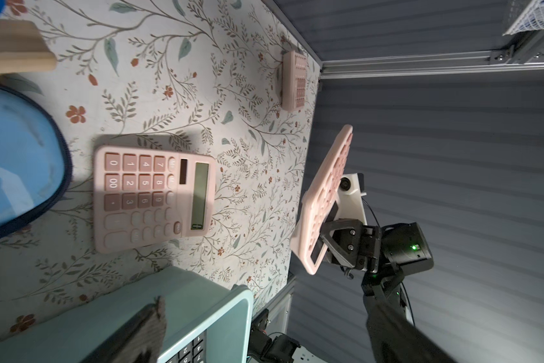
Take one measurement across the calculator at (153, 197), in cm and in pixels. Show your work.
Real size: about 11.7 cm
Edges: (153, 243), (155, 149)
Size in pixels = sqrt((155 - 153)^2 + (243 - 149)^2) = 94 px
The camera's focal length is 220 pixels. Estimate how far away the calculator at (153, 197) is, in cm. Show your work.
Depth = focal length * real size / size in pixels = 220 * 11.7 / 94 = 27.4 cm
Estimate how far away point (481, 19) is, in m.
0.41
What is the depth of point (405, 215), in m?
0.65
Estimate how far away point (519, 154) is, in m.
0.51
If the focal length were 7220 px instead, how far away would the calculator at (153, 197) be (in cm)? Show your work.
Depth = focal length * real size / size in pixels = 7220 * 11.7 / 94 = 898.7 cm
